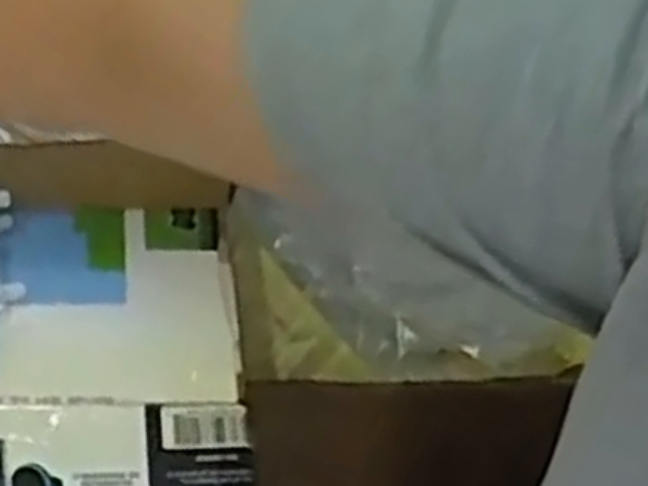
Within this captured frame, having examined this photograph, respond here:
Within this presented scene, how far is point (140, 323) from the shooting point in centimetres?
48.8

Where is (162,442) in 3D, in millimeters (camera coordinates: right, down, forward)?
(-66, 81, 457)

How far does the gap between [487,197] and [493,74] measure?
0.110 feet

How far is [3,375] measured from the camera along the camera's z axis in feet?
1.51

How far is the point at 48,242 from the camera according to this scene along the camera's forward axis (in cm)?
50.7

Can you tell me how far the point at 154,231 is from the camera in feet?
1.70

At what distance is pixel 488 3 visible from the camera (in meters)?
0.28

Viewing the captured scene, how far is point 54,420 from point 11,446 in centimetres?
2.1

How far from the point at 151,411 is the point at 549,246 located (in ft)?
0.72

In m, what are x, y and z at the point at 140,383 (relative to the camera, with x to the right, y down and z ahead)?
(-0.077, 0.059, 0.470)

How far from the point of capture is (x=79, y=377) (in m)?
0.47

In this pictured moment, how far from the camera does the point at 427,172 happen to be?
0.966 ft

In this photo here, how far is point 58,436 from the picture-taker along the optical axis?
1.475 ft

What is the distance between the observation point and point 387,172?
29.9 cm

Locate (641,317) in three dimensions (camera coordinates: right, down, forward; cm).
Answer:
(7.5, 1.8, 27.8)
